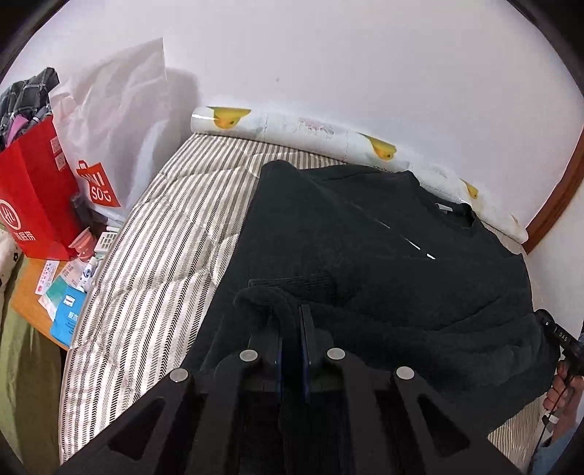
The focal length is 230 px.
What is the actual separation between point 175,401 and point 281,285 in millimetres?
99

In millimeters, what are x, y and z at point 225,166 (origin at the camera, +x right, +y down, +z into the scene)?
(-78, -106, 254)

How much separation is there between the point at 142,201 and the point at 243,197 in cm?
11.1

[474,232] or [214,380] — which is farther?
[474,232]

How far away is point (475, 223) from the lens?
11.77 inches

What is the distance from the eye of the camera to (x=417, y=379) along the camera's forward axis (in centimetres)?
6.5

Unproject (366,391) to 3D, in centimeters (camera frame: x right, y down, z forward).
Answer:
(2.6, 4.5, 6.1)

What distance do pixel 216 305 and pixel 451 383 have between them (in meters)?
0.19

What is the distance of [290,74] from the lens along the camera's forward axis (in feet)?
0.87

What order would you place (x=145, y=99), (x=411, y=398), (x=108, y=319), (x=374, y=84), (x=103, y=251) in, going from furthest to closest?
(x=103, y=251) > (x=374, y=84) > (x=145, y=99) > (x=108, y=319) > (x=411, y=398)

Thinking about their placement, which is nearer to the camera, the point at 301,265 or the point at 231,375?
the point at 231,375

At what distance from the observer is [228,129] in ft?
0.93

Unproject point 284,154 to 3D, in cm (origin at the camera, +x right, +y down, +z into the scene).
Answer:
(-0.7, -13.9, 29.7)

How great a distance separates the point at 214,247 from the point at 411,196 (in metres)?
0.27

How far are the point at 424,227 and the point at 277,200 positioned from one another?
191mm

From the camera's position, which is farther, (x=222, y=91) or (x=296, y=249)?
(x=222, y=91)

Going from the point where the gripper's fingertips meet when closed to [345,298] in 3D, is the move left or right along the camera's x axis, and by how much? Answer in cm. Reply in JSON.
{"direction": "right", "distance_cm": 4.0}

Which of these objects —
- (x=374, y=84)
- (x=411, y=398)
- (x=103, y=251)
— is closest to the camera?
(x=411, y=398)

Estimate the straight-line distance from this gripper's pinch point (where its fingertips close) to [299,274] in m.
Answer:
0.04

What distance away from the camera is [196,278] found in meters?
0.16

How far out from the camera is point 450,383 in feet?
0.40

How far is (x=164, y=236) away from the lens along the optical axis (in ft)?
0.58

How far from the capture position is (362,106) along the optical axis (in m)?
0.30

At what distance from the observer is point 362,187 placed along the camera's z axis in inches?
10.56

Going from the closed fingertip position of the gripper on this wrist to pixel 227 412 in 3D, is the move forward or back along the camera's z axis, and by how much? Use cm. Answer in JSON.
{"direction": "back", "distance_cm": 7.8}

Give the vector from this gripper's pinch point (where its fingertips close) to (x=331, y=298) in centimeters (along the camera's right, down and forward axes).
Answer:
(3.0, -0.4, 2.0)

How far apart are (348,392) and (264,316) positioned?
72 millimetres
